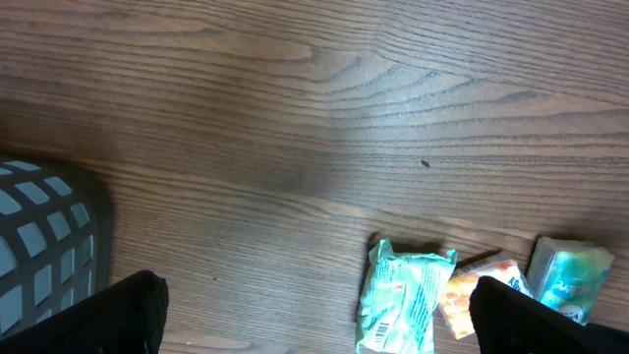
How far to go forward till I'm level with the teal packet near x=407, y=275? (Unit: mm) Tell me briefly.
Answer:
About 134 millimetres, forward only.
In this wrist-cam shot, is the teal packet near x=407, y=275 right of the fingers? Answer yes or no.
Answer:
yes
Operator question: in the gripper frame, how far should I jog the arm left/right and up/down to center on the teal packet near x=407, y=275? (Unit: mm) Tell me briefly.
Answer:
Go 78 millimetres to the right and 120 millimetres down.
